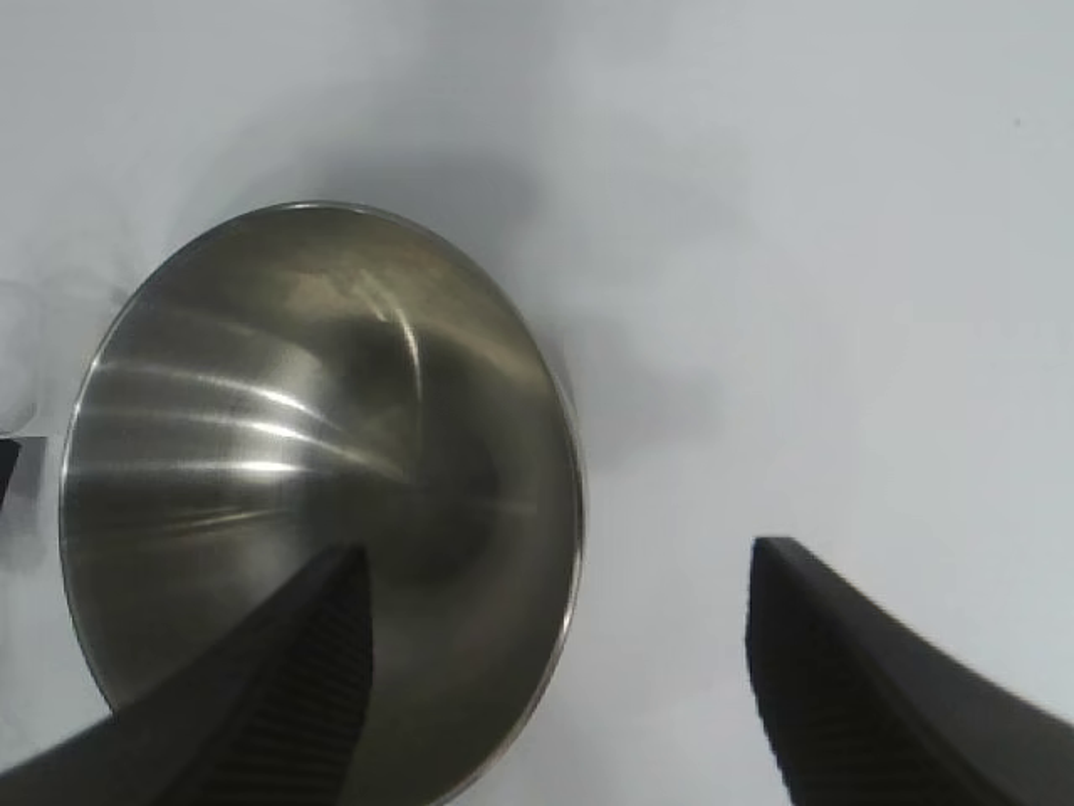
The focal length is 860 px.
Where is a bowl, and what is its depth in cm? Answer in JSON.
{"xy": [321, 487], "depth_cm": 35.6}
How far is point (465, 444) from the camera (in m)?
0.34
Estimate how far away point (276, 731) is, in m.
0.08
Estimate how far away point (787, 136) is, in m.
0.34
